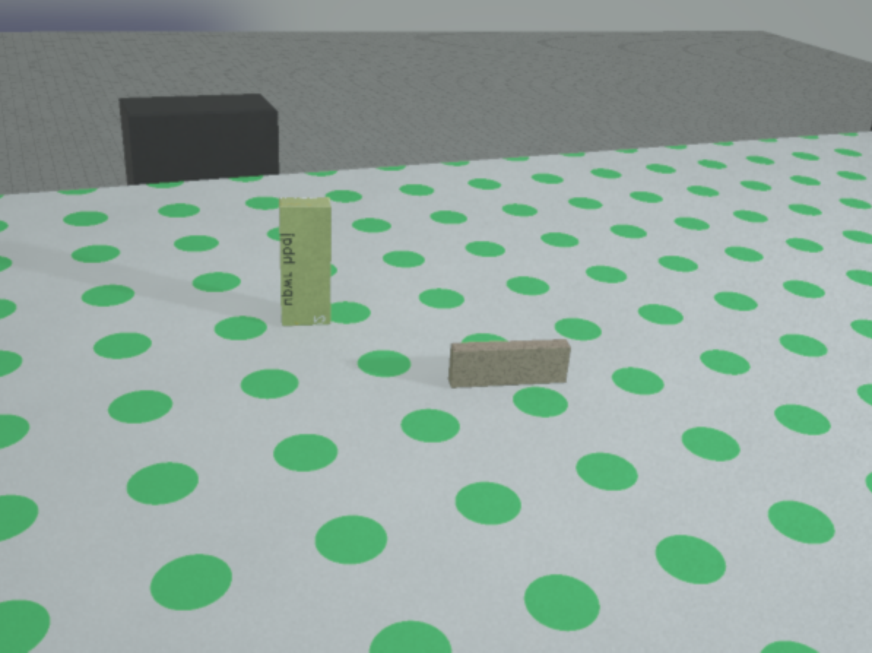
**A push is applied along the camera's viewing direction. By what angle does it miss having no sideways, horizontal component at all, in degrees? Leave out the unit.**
62

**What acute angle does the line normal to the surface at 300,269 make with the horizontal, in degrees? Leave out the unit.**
0

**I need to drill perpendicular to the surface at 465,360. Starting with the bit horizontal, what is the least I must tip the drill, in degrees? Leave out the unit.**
0

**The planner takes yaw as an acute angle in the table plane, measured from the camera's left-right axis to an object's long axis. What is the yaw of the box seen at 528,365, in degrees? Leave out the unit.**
10

